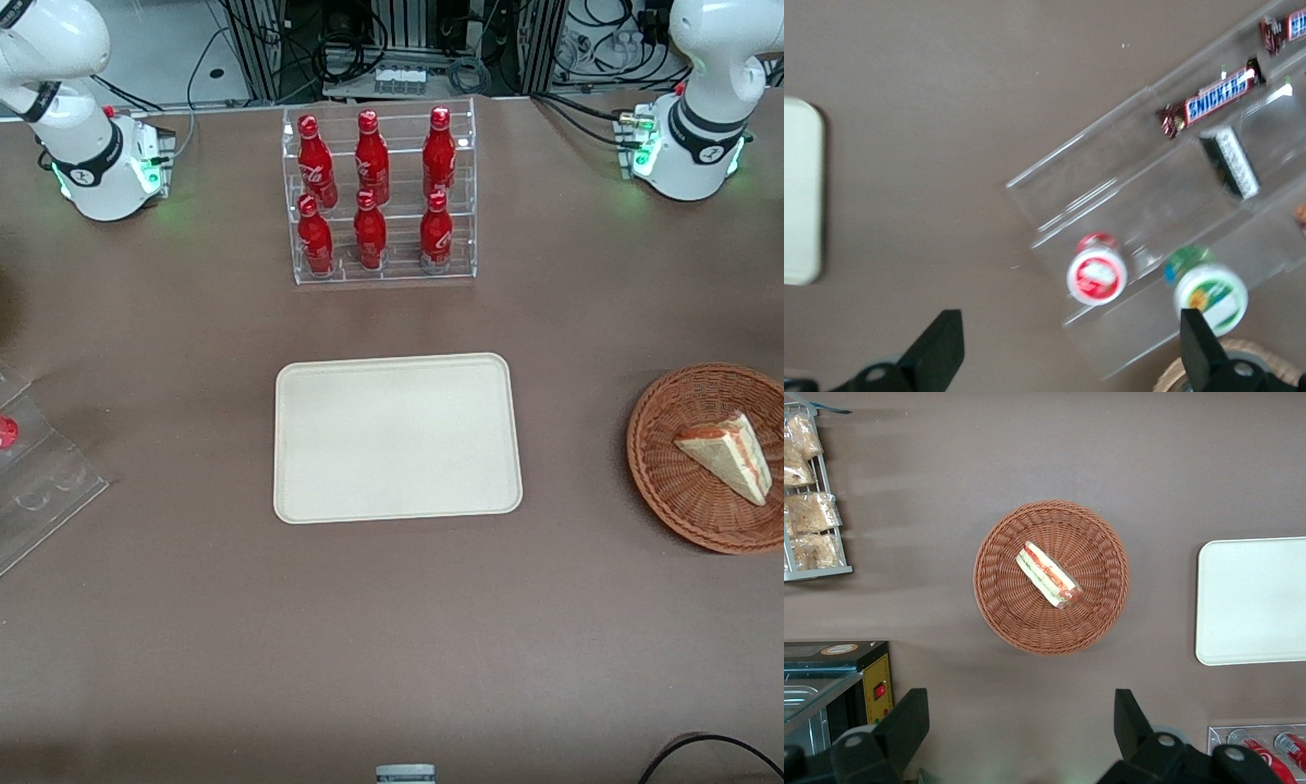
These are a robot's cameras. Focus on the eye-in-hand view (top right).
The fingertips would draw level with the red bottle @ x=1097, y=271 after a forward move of 7.9 in.
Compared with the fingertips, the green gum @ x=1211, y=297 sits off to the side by 4.0 in to the right.
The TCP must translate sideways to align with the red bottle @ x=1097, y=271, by 0.4 in to the right.
